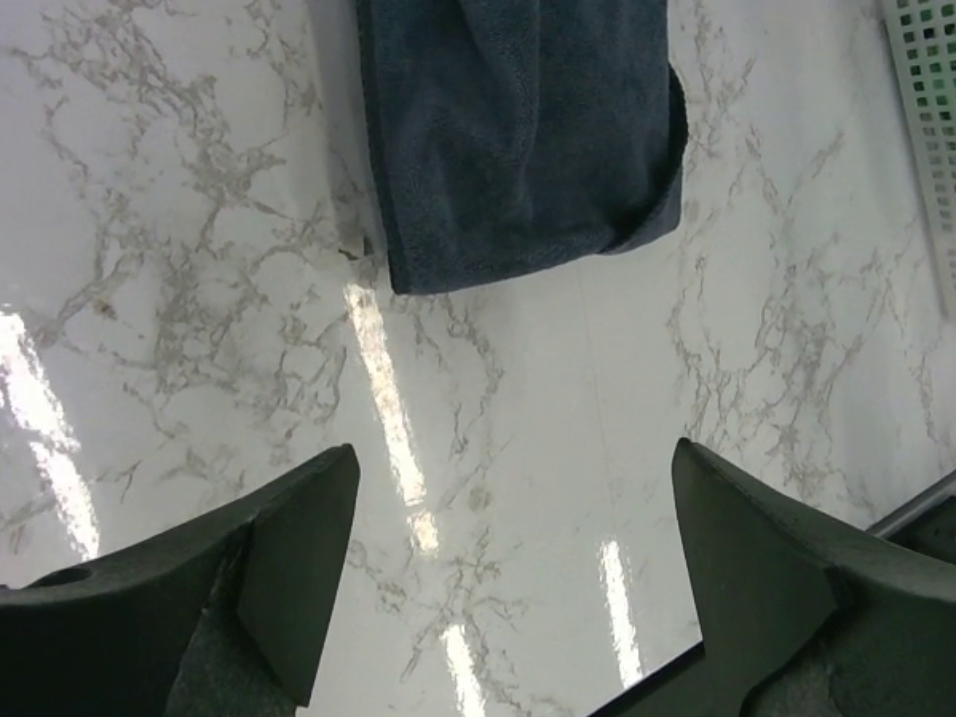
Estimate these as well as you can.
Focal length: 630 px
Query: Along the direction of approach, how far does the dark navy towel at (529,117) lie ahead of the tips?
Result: 0.144 meters or so.
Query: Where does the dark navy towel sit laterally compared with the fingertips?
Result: Should be 0.006 meters right.
